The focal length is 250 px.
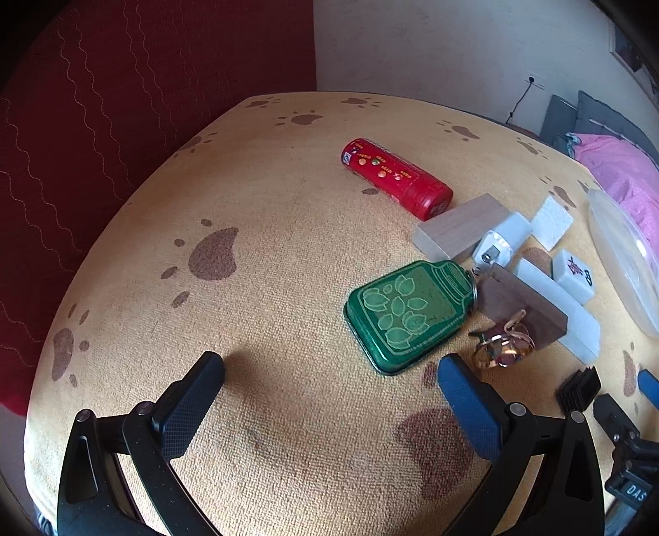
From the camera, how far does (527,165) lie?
0.237 metres

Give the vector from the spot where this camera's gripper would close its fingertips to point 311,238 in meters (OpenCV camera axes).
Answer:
(-0.011, -0.060, 0.025)

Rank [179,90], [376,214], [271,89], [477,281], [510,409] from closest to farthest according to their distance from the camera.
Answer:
[510,409] < [477,281] < [376,214] < [179,90] < [271,89]

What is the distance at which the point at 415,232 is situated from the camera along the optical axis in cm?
14.7

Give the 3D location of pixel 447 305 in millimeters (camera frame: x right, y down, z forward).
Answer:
(54, 12, 108)

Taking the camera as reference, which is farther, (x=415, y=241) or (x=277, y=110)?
(x=277, y=110)

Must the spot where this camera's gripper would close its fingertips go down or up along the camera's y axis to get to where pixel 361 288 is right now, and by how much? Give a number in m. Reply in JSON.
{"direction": "up", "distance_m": 0.031}

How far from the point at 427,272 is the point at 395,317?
3.1 centimetres

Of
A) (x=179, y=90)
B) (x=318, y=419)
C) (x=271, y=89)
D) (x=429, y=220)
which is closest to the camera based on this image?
(x=318, y=419)

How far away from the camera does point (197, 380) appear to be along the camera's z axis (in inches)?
3.26

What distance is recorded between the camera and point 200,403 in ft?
0.270

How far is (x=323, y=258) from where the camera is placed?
0.483 feet

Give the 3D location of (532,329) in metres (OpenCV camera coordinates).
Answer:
(0.108, 0.026, 0.102)

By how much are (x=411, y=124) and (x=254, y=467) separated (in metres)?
0.364

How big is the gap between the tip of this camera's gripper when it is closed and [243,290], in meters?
0.056

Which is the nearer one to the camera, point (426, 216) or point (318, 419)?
point (318, 419)

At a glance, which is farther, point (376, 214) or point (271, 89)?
point (271, 89)

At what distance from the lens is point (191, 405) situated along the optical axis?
0.247ft

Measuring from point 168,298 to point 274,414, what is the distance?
94mm

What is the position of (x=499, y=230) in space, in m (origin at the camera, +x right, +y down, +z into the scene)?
(0.098, -0.029, 0.122)

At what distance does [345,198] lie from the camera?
17.9 cm

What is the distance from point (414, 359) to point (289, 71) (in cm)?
99.2

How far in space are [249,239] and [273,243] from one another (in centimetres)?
1.7

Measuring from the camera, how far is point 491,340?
0.306ft

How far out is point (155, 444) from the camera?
48 millimetres

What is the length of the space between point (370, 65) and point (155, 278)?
5.171 feet

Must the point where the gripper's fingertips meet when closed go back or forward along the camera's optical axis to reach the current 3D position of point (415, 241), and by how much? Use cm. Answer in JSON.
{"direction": "forward", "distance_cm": 1.9}
